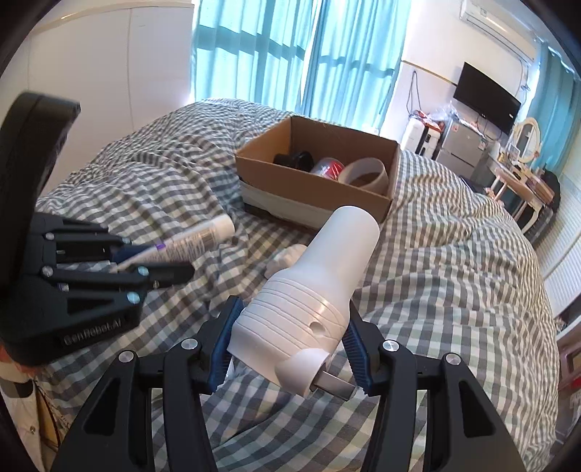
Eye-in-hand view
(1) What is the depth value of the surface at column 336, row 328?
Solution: Its depth is about 8.6 centimeters.
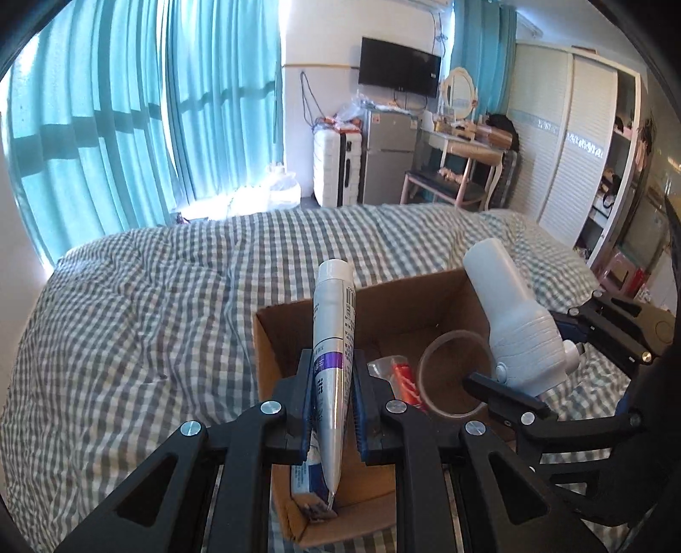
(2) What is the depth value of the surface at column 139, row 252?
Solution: Its depth is about 43.3 centimeters.
